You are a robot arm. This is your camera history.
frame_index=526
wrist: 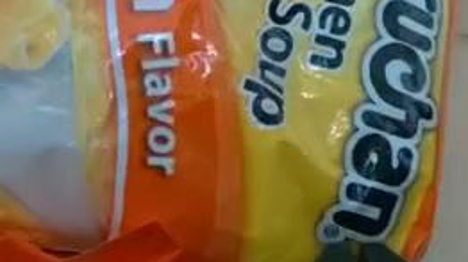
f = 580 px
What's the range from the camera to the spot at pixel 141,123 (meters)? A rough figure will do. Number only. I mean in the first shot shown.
0.09

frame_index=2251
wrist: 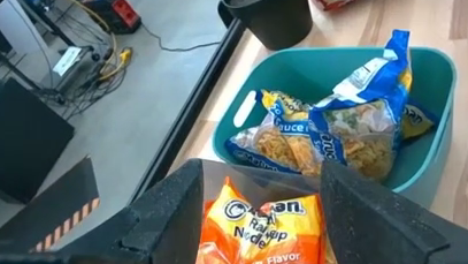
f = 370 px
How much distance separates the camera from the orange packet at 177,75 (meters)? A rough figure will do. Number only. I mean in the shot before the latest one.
0.09

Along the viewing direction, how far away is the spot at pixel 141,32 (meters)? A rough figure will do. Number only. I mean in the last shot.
3.15

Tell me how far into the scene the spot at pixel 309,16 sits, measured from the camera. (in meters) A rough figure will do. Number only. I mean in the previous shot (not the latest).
0.10

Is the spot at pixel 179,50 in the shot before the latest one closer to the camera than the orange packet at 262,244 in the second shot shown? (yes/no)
Yes

